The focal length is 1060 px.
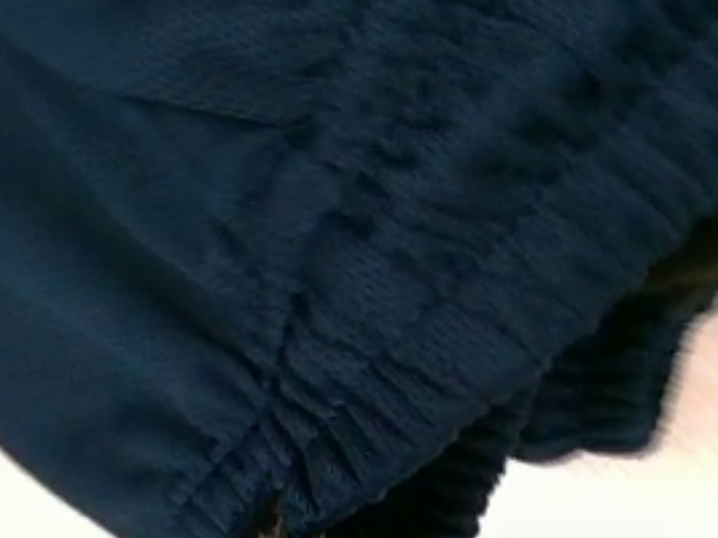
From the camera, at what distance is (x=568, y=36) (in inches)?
5.56

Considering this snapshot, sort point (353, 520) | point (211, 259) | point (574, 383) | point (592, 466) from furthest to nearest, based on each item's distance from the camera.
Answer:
point (592, 466), point (574, 383), point (211, 259), point (353, 520)

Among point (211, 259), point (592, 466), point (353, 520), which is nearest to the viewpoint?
point (353, 520)

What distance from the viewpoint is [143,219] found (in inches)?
6.79

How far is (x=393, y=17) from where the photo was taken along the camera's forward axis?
0.153 m

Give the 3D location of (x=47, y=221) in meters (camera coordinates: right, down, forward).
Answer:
(-0.055, -0.008, 0.189)

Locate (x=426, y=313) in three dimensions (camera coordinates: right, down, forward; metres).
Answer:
(0.009, 0.006, 0.136)

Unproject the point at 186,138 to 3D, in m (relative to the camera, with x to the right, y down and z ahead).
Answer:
(-0.028, -0.021, 0.174)

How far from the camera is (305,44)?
164mm

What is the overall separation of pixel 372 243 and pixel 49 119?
0.081 meters

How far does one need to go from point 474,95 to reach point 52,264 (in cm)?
8.4

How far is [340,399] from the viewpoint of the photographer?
0.136 metres

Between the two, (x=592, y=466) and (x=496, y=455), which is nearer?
(x=496, y=455)

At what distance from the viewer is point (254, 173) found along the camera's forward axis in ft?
0.530

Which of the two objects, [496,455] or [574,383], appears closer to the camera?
[496,455]

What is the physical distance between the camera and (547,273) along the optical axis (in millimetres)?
136

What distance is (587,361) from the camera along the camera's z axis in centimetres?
17.9

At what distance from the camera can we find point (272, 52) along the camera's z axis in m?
0.168

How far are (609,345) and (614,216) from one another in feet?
0.148

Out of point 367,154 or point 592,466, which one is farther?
point 592,466

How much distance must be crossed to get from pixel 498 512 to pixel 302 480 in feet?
0.412
